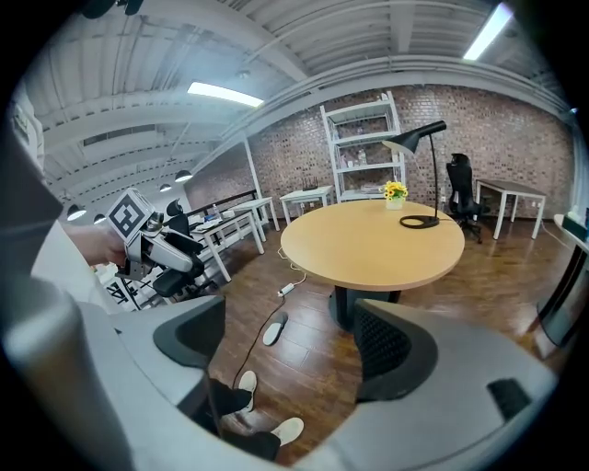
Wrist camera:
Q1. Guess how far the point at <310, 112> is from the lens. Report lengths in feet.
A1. approximately 8.8 feet

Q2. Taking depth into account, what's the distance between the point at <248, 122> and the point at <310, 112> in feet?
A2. approximately 6.7 feet

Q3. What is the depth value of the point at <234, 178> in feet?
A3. approximately 16.4 feet

